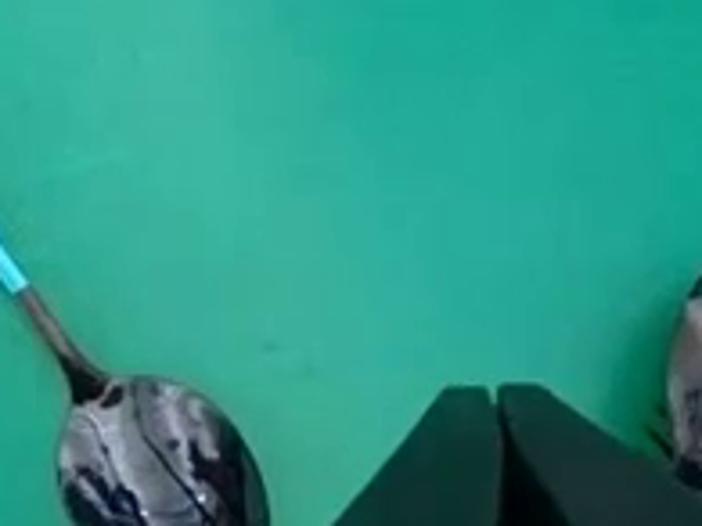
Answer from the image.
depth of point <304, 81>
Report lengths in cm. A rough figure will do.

32

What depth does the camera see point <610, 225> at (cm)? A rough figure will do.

31

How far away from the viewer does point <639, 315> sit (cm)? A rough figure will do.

30

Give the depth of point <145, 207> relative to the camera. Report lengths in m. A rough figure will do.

0.30

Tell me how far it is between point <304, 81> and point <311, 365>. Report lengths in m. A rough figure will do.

0.08

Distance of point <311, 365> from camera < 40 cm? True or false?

true

